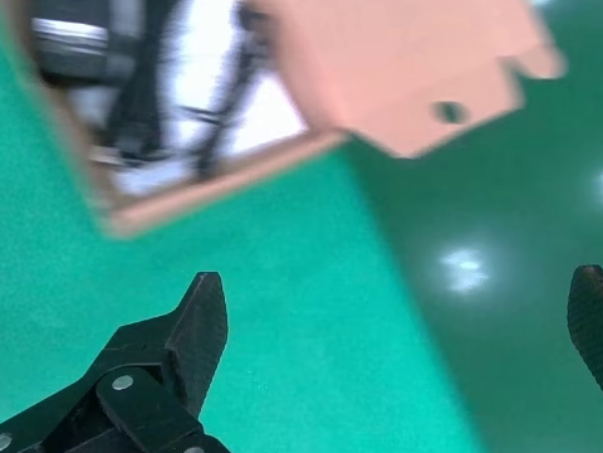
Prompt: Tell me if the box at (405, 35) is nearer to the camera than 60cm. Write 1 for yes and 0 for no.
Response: 1

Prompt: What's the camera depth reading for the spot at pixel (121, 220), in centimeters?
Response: Around 39.9cm

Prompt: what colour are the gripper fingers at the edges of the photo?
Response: black

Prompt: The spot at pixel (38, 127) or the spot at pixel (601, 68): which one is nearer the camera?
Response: The spot at pixel (38, 127)

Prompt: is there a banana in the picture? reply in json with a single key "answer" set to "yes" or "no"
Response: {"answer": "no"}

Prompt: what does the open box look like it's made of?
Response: cardboard

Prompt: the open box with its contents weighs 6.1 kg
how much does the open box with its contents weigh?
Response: 6.1 kg

